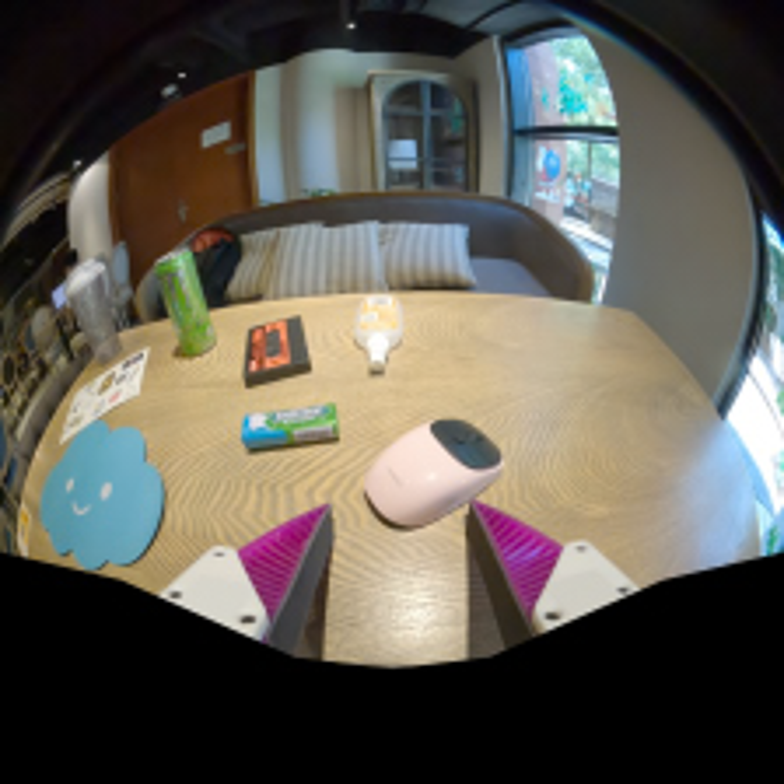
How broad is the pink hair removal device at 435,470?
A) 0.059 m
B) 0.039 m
A
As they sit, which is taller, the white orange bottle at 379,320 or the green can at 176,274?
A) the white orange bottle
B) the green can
B
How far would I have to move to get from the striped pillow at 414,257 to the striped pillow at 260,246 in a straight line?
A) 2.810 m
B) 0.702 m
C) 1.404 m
B
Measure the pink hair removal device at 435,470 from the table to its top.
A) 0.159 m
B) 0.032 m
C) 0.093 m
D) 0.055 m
B
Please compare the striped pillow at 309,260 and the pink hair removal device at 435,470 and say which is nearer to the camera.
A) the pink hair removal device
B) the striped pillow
A
